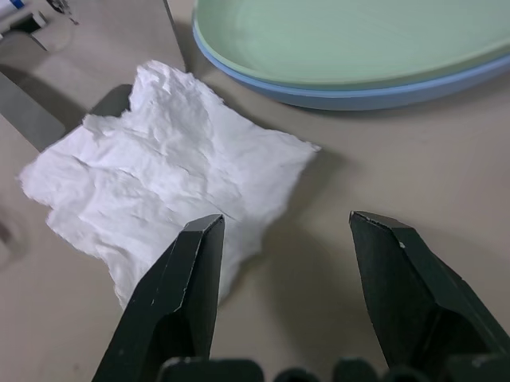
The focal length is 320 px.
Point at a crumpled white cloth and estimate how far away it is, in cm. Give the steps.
Location: (167, 183)
Edges: (106, 265), (214, 93)
Size in pixels = sqrt((214 - 106)**2 + (265 - 93)**2) = 203 px
Real size ~ 9.5 cm
Depth = focal length * real size / size in pixels = 320 * 9.5 / 203 = 15.0 cm
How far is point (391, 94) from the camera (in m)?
0.11
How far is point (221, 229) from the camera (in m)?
0.10
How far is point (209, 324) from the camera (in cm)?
7.8
